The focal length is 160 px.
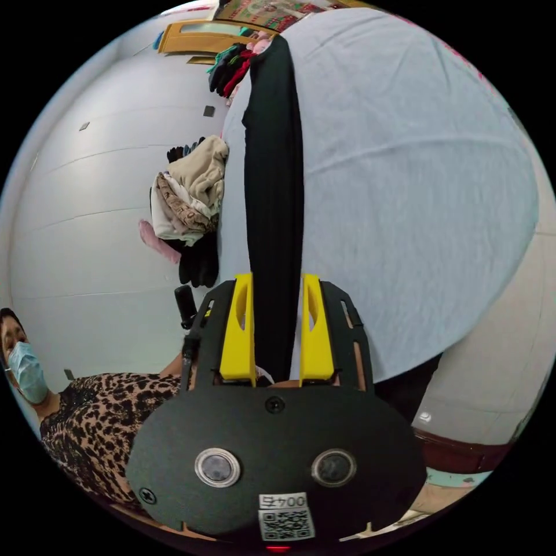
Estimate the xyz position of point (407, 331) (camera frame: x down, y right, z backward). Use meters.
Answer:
(0.042, 0.120, -0.115)

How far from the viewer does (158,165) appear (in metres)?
0.837

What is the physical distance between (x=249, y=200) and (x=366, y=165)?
29.0 cm

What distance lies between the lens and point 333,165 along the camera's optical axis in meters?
0.163

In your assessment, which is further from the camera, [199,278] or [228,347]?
[199,278]

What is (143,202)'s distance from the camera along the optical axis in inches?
33.19

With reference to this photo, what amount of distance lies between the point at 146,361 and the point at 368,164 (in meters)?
1.582

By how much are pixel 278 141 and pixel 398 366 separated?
1.244ft

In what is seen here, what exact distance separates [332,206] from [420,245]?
0.113m

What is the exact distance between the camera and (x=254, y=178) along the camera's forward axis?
1.066ft

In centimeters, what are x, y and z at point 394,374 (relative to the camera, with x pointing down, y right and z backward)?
(9.0, 12.0, -12.3)

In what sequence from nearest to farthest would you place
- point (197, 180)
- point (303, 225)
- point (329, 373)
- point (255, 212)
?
point (329, 373) → point (303, 225) → point (255, 212) → point (197, 180)

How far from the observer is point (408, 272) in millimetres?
113

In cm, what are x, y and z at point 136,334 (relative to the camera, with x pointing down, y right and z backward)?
(37.2, -104.1, -92.2)

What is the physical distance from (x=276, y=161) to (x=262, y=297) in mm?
270

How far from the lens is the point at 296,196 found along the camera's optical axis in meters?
0.226

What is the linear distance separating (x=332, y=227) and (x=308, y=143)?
0.146m

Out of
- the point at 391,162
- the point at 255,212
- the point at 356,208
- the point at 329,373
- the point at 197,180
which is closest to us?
the point at 329,373

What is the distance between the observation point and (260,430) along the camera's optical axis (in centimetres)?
3.8

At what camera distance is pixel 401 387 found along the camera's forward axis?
0.378 ft

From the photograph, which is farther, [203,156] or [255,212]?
[203,156]

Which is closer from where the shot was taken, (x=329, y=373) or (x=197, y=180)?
(x=329, y=373)

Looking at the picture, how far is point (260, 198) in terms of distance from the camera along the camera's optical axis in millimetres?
307
